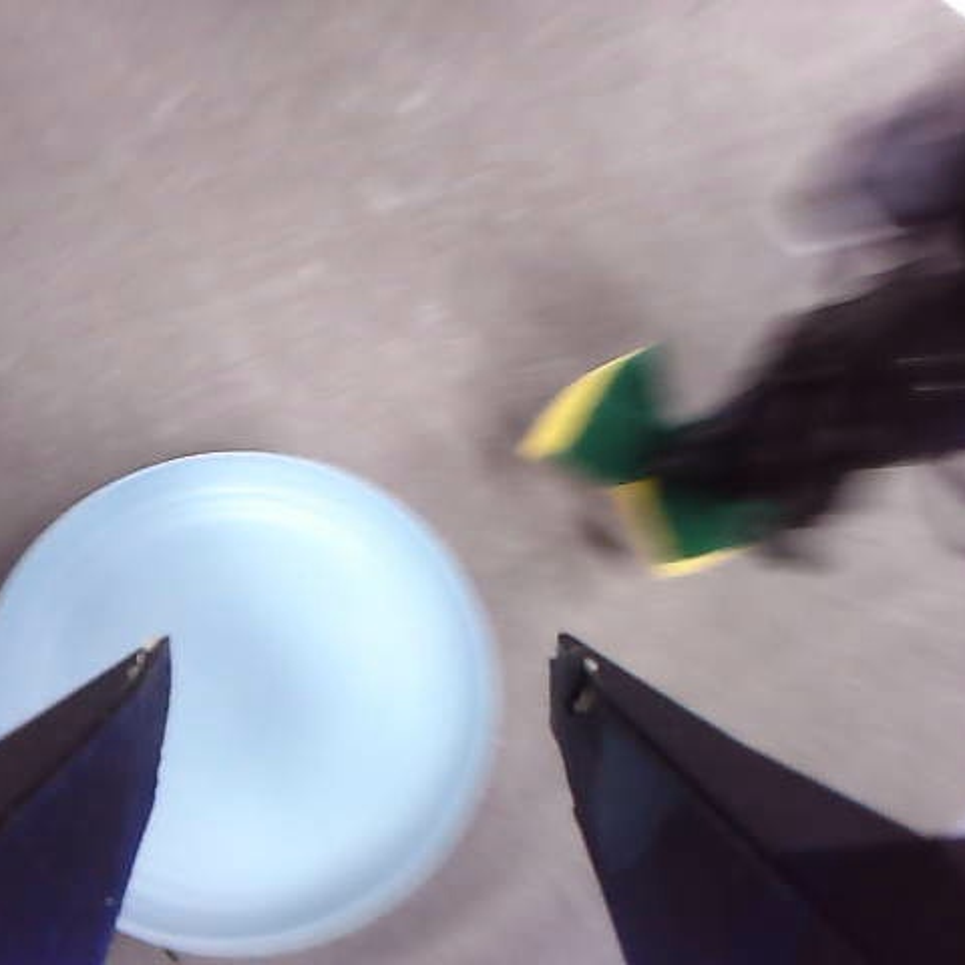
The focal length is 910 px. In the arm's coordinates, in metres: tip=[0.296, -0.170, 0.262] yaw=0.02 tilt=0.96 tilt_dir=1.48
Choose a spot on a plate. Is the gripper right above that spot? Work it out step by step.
Plate: at (330, 738)
Going straight down, the gripper lands at: (255, 922)
Offset right in the picture ≈ 0.026 m
Offset up in the picture ≈ 0.071 m
Picture right, in the arm's axes = (cos(yaw), sin(yaw)) = (cos(0.02), sin(0.02)) = (1.000, 0.020)
Picture up, in the arm's axes = (-sin(yaw), cos(yaw)) = (-0.020, 1.000)
Move = offset right · picture right + offset up · picture up = 0.026 · (1.000, 0.020) + 0.071 · (-0.020, 1.000) = (0.025, 0.072) m
New position = tip + move = (0.296, -0.170) + (0.025, 0.072) = (0.321, -0.098) m
Length of the move = √(0.025² + 0.072²) = 0.076 m
Lined up (within 0.02 m)? 0.076 ≥ 0.02, so no
